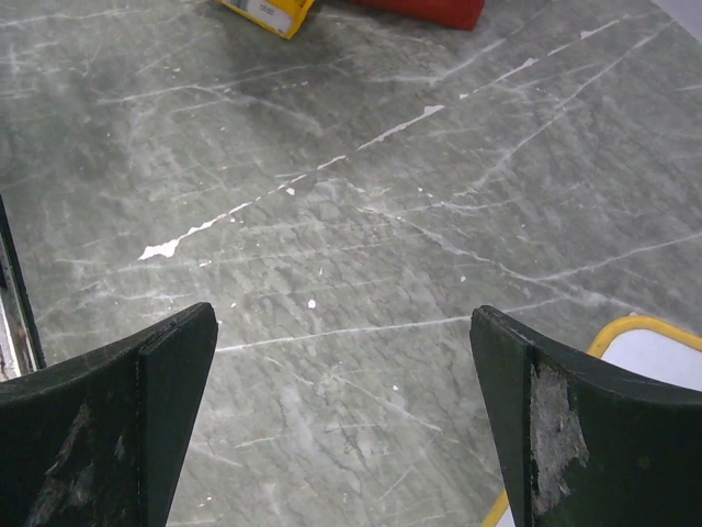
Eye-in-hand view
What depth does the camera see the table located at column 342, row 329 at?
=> around 14.2 in
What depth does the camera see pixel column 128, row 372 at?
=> around 3.5 in
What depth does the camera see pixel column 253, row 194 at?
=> around 16.1 in
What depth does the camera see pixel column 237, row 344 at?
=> around 14.2 in
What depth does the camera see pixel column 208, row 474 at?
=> around 12.9 in
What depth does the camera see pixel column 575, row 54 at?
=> around 17.7 in
